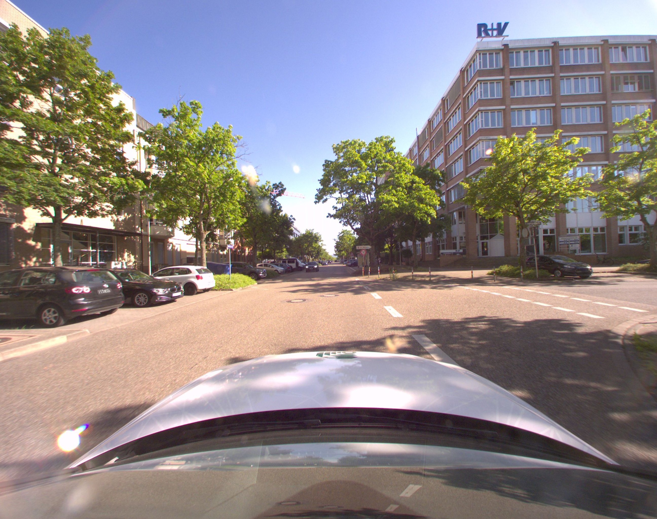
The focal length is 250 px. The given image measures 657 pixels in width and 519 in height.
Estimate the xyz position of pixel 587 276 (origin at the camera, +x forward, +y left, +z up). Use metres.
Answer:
(15.01, -15.53, -1.13)

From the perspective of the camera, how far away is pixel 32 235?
49.1 ft

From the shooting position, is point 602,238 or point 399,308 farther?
point 602,238

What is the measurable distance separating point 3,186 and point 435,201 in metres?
24.2

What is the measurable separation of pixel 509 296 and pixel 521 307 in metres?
2.14

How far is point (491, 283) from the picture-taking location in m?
13.2

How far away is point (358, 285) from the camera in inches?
556

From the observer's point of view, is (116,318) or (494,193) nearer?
(116,318)

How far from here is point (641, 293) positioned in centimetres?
862

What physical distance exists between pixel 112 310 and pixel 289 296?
590 cm

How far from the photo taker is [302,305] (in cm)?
821

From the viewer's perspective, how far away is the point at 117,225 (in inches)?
820

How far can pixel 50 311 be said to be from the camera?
6517 millimetres

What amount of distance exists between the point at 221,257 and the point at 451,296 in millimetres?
37999

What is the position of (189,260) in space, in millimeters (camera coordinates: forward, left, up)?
(28983, 16906, -271)

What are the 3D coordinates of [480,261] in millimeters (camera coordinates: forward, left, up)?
(26785, -16064, -428)

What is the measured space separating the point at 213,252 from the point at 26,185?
27.6 meters

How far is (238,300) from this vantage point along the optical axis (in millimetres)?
10048

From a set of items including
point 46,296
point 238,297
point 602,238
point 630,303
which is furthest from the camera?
point 602,238

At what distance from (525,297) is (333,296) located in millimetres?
6671

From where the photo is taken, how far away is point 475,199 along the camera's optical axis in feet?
58.3

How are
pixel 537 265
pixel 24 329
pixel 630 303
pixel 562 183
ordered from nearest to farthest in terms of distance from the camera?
pixel 24 329
pixel 630 303
pixel 562 183
pixel 537 265

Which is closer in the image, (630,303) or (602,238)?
(630,303)
